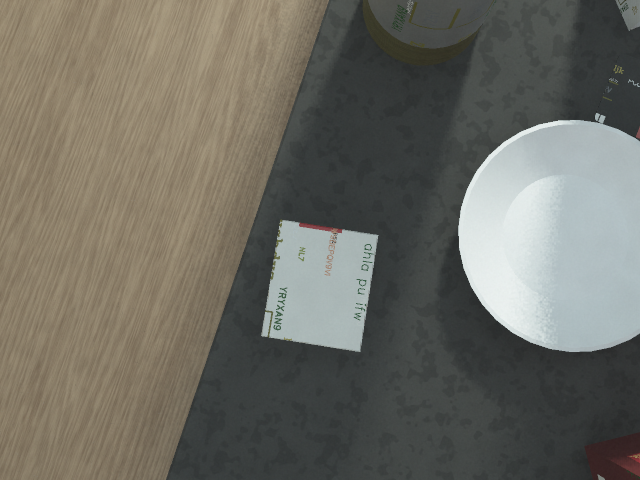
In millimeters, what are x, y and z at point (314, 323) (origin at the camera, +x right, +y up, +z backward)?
(-4, -56, -533)

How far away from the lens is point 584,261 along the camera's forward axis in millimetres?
562

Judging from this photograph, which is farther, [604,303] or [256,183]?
[256,183]

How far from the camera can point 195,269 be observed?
138.7cm

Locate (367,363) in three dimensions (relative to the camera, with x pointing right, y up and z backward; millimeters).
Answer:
(33, -87, -560)

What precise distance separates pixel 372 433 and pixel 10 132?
1.078 m

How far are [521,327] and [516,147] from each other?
0.124 meters

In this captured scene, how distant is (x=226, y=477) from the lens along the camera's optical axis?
554mm

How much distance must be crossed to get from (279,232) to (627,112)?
0.266 metres

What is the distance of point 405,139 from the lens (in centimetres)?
57.2

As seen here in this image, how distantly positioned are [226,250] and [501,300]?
0.892 metres

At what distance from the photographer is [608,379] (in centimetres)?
56.0

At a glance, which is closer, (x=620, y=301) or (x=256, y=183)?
(x=620, y=301)

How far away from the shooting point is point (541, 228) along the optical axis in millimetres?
563

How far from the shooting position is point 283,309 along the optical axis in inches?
20.99

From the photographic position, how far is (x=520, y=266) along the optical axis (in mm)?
561
